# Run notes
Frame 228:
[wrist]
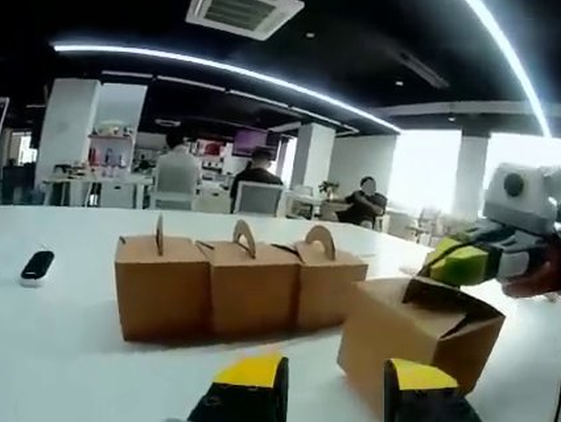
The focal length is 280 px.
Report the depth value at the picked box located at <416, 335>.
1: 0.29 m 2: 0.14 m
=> 2
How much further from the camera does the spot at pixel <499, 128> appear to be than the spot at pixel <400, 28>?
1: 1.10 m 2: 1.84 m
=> 1
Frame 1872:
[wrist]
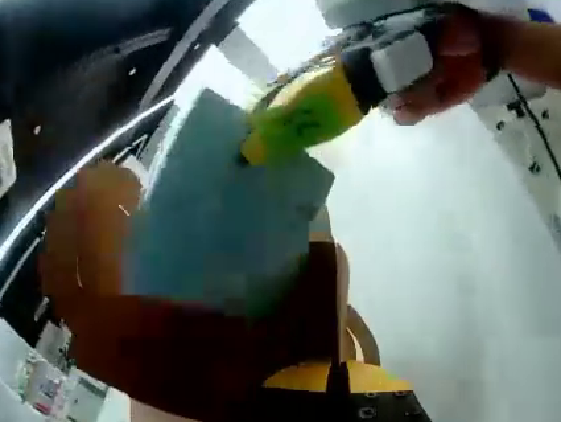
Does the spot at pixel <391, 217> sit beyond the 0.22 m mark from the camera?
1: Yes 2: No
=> 1
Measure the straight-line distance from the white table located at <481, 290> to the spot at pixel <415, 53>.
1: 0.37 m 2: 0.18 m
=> 2
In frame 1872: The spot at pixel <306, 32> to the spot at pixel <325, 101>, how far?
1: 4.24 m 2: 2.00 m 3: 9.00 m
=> 1
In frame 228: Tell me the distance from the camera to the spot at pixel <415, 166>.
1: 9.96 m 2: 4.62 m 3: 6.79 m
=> 2
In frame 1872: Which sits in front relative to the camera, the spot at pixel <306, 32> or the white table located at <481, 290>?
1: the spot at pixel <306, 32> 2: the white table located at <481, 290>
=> 2
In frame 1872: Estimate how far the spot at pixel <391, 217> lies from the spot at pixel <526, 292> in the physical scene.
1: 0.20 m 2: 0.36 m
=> 1
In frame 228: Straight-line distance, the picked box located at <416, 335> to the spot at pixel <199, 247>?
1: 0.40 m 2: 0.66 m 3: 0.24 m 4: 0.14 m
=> 3
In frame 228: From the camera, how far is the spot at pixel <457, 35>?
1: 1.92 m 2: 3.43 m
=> 1
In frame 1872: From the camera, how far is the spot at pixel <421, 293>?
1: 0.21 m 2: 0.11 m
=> 1
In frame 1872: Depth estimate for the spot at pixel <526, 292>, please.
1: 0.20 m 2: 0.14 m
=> 2
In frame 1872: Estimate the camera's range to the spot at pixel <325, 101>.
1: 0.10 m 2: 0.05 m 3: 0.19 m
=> 1
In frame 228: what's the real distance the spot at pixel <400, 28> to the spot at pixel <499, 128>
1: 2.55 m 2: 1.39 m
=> 1
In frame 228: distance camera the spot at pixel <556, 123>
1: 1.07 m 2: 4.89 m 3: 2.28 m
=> 3
